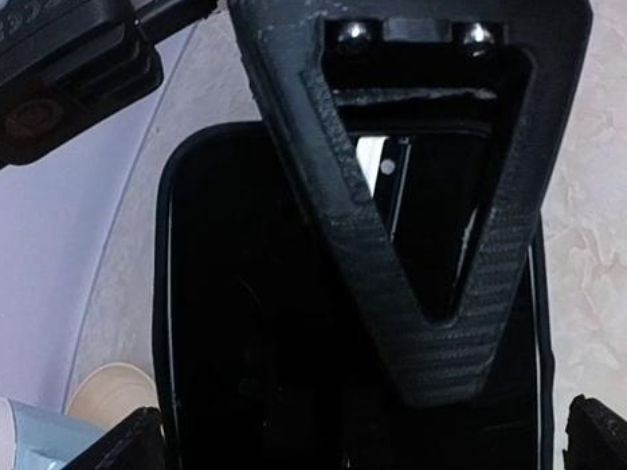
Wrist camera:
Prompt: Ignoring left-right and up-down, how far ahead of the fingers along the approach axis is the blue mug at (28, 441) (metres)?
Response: 0.085m

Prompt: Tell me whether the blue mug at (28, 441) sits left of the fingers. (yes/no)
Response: Yes

